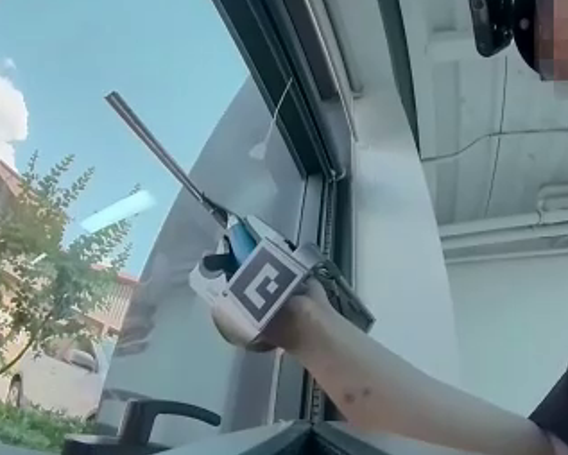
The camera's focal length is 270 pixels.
- larger camera distance point column 253, row 45 or point column 502, row 185: point column 502, row 185
- estimated 3D distance, point column 529, row 174 to point column 253, row 45: 7 feet
- greater camera distance (point column 341, row 226, point column 504, row 380): point column 504, row 380
- camera depth of point column 481, row 292: 6 feet
- far object point column 529, row 174 vs point column 266, row 412: point column 529, row 174
- 3D distance between point column 502, row 185 and point column 266, row 412: 8 feet
